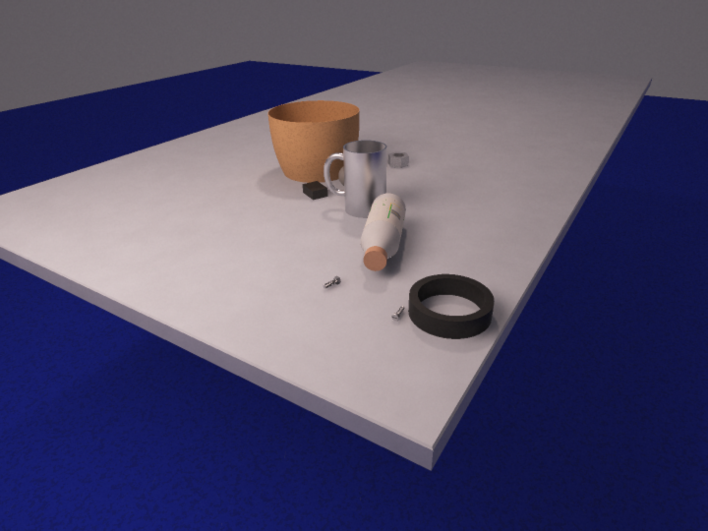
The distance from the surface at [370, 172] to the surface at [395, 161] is 25.3 cm.
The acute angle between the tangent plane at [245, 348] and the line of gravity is 90°.
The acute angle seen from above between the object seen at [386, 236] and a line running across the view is 80°.
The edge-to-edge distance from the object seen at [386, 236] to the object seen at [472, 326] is 5.5 cm.
